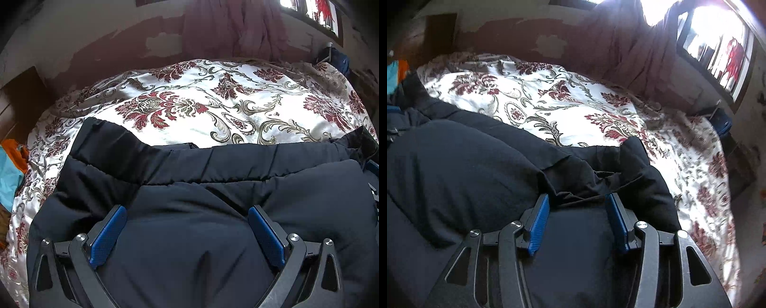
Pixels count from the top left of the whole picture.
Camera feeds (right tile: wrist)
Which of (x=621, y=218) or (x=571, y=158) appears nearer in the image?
(x=621, y=218)

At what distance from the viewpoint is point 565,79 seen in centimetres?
51.1

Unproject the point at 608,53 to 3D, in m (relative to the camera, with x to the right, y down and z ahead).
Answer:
(0.177, -0.645, 0.695)

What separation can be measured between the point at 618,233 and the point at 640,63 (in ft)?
3.174

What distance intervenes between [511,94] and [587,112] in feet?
0.718

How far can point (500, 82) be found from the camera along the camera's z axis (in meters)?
0.340

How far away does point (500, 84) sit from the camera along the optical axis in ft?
1.092

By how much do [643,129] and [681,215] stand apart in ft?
0.670

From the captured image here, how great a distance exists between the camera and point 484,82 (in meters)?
0.310

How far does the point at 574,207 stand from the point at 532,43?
41.05 inches

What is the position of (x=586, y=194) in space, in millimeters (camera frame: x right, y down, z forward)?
(7, 31, 134)

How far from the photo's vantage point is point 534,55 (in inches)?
29.88

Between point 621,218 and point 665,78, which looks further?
point 665,78

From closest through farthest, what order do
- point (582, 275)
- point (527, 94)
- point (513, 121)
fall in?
1. point (582, 275)
2. point (513, 121)
3. point (527, 94)

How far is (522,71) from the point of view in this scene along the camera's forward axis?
515 millimetres

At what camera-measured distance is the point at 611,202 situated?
4.24 inches

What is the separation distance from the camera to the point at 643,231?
0.070 m

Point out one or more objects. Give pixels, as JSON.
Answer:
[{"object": "floral cover", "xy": [577, 102]}, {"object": "bright window", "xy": [718, 52]}]
